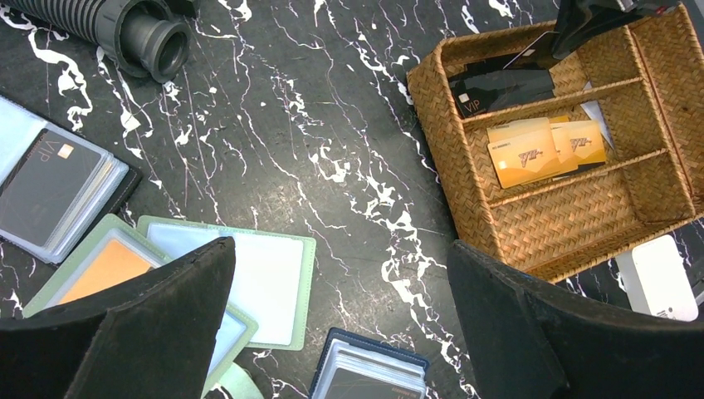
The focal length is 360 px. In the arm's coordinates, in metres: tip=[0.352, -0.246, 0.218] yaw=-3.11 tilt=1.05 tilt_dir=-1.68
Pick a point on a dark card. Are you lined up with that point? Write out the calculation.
Dark card: pixel (40, 189)
Where the gripper would land if lowered straight down: (292, 253)
Offset right in the picture ≈ -0.207 m
Offset up in the picture ≈ 0.049 m
Picture right, in the arm's axes = (cos(yaw), sin(yaw)) = (cos(-3.11), sin(-3.11)) = (-1.000, -0.032)
Picture up, in the arm's axes = (-sin(yaw), cos(yaw)) = (0.032, -1.000)
Move = offset right · picture right + offset up · picture up = -0.207 · (-1.000, -0.032) + 0.049 · (0.032, -1.000) = (0.209, -0.042) m
Target = tip + move = (0.352, -0.246) + (0.209, -0.042) = (0.561, -0.288) m
Distance to move = √(0.209² + (-0.042)²) = 0.213 m
Lined up (within 0.02 m)? 0.213 ≥ 0.02, so no
